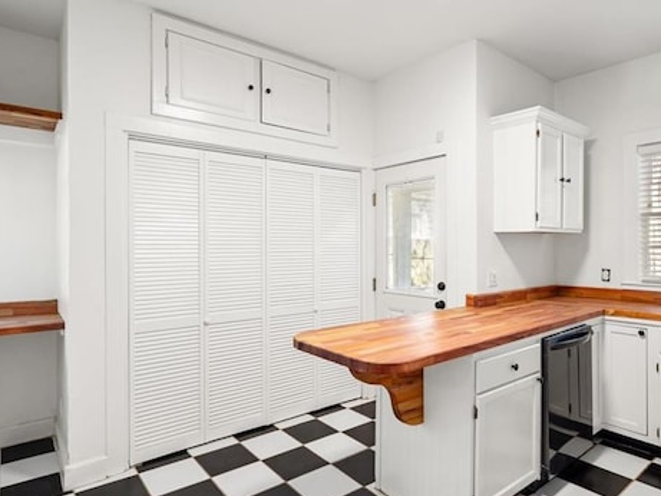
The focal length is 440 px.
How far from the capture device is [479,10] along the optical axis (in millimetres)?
2653

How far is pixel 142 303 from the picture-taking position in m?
2.73

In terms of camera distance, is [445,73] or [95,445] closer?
[95,445]

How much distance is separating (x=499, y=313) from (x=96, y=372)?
7.94 feet

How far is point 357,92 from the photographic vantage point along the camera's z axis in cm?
374

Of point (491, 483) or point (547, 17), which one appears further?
point (547, 17)

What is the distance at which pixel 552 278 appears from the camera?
3.68 meters

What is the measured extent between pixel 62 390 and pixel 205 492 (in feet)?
3.88

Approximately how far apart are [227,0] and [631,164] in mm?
3111

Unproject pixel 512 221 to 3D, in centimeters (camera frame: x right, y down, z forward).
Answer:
(129, -19, 301)

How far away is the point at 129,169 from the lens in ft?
8.84

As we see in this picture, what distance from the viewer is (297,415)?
3411 millimetres

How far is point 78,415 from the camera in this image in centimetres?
252

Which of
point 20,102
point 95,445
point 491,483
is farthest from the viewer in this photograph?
point 20,102

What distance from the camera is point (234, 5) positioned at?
8.79 ft

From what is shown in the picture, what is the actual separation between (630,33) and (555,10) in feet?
2.25

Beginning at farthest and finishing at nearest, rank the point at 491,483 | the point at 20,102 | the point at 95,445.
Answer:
the point at 20,102 → the point at 95,445 → the point at 491,483

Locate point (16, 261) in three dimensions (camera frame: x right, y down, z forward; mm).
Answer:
(-2097, 91, 3081)

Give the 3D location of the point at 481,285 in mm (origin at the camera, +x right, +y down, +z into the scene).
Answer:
(1058, 265, 2995)

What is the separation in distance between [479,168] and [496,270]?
2.46 feet

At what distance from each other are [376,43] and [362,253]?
1.66m

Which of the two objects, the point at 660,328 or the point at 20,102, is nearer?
the point at 660,328

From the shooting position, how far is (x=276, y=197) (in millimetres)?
3289
